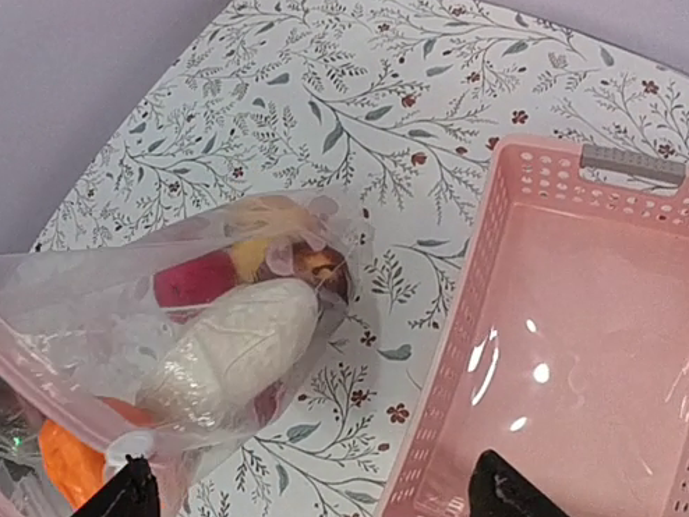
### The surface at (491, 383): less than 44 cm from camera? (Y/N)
Y

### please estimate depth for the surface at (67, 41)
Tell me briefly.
Depth: 55.1 cm.

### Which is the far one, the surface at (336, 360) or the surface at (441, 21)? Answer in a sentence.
The surface at (441, 21) is the farther one.

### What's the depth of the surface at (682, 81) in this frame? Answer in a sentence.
The surface at (682, 81) sits about 37.6 cm away.

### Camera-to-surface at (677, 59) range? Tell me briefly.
Approximately 38.4 cm.

